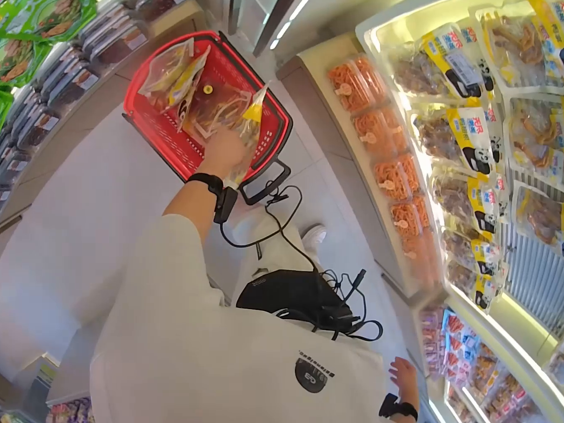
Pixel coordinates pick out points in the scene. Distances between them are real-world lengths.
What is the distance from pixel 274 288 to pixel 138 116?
2.132 ft

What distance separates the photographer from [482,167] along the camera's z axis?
543mm

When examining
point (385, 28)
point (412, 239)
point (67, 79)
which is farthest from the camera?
point (412, 239)

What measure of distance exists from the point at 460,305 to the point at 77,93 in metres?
1.78

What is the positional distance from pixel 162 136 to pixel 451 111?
85.5cm

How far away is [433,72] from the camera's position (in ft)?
1.61

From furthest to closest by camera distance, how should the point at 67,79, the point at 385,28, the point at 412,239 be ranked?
the point at 412,239 > the point at 385,28 > the point at 67,79

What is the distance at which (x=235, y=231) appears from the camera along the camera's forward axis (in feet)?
2.71

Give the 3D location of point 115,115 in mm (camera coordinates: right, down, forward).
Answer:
(-859, -516, 1069)

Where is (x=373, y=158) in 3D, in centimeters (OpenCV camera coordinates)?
(31.4, -18.4, 83.4)

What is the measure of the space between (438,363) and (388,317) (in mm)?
633

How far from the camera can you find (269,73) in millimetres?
1091

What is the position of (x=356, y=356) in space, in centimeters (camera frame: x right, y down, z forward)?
(9.8, 18.4, 28.3)

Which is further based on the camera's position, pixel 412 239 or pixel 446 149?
pixel 412 239

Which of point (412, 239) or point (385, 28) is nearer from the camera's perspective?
point (385, 28)

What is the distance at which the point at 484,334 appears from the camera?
0.84 m

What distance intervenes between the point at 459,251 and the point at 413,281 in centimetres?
37.8

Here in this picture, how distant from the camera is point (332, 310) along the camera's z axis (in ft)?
1.28

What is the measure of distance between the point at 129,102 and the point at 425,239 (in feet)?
3.91

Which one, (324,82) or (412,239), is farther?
(412,239)

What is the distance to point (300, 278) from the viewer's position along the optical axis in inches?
17.42

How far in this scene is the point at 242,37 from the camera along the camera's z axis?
97.9 centimetres

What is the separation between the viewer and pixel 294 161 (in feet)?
4.01
